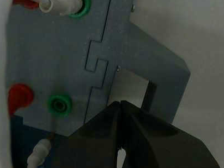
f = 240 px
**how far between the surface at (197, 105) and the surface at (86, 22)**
My estimate is 7.6 cm.

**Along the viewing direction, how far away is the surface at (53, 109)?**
About 12.4 cm from the camera.

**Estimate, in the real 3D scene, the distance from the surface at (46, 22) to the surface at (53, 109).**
Around 4.5 cm.

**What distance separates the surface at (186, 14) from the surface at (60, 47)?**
It comes to 6.2 cm.

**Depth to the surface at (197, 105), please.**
The surface at (197, 105) sits about 13.2 cm away.

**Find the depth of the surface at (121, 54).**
The camera is 10.7 cm from the surface at (121, 54).

